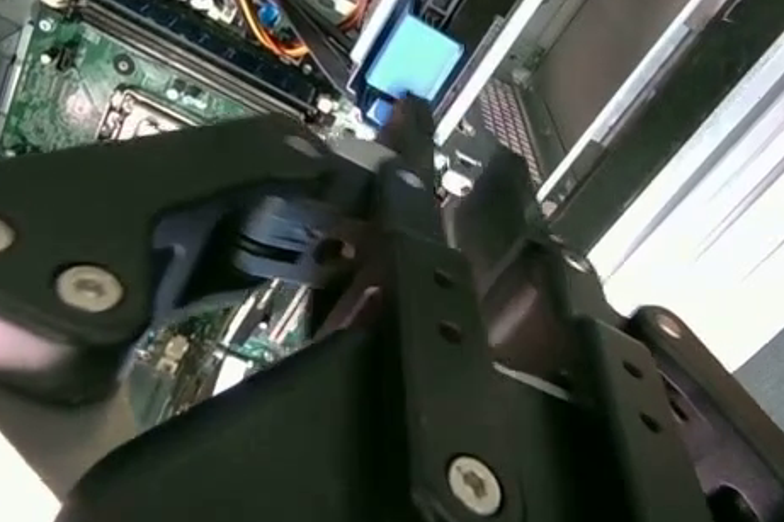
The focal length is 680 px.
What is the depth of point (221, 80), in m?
0.369
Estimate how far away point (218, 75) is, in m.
0.367
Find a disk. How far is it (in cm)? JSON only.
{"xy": [410, 62], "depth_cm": 22.0}
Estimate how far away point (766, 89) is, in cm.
39.1
